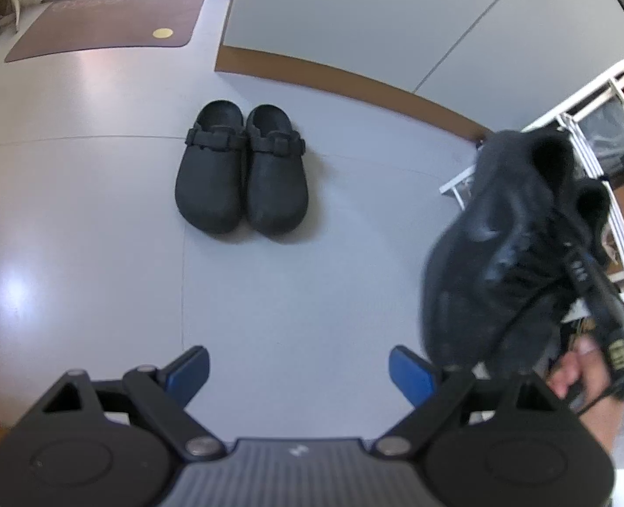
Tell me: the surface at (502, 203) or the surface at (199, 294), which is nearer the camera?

The surface at (502, 203) is nearer.

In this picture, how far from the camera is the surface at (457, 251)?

Roughly 10.6 inches.

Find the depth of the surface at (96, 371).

It's 15.2 inches away.

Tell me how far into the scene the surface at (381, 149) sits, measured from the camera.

Approximately 29.6 inches.

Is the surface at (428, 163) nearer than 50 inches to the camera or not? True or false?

True.

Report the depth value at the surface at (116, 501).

I'd estimate 1.4 inches.

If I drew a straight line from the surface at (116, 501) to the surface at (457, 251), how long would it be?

That's roughly 11.4 inches.

